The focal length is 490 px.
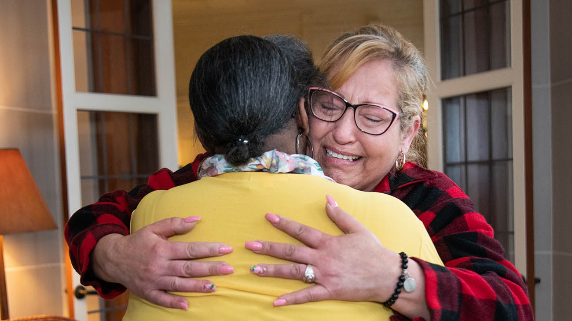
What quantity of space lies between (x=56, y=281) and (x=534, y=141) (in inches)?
113

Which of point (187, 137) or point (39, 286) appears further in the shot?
point (187, 137)

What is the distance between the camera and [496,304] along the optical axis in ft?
3.21

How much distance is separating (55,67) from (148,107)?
1.86 feet

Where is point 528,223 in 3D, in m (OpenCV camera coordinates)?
(1.35, 0.35, 2.72)

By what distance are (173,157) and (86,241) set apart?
6.47 ft

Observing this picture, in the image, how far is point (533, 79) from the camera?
2770 mm

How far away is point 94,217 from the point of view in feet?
4.34

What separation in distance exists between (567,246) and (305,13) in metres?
4.19

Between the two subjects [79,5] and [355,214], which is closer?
[355,214]

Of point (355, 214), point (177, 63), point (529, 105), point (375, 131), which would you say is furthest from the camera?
point (177, 63)

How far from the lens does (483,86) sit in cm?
298

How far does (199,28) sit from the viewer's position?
6227 mm

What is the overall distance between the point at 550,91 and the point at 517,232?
811 millimetres

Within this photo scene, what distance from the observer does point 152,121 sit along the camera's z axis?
124 inches

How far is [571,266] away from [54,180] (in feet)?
9.48

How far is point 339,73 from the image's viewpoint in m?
1.43

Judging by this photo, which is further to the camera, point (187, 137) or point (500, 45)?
point (187, 137)

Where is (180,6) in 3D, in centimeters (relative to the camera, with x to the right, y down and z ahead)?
(-127, -185, 589)

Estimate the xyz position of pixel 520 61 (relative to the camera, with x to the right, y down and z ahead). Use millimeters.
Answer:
(1312, -552, 2742)

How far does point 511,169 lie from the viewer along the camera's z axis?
2955 mm

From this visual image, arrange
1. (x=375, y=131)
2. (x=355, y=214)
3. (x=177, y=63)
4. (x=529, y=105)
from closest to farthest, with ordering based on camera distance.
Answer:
(x=355, y=214) < (x=375, y=131) < (x=529, y=105) < (x=177, y=63)

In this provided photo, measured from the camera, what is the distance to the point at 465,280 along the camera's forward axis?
99cm
